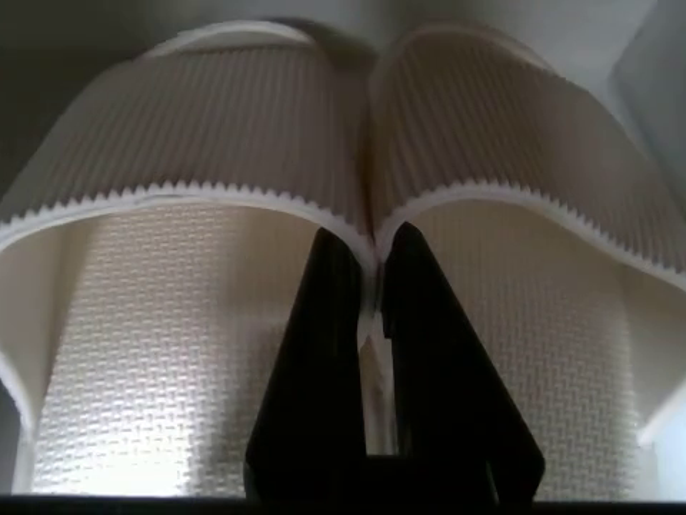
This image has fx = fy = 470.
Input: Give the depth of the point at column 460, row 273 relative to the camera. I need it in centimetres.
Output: 14.3
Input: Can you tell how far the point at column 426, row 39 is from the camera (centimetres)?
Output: 16.5
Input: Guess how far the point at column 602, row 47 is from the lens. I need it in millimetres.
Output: 248
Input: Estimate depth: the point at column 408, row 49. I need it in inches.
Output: 6.5
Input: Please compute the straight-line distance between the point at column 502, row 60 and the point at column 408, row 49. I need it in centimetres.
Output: 3.4
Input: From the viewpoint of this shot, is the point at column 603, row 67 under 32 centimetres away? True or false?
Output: true
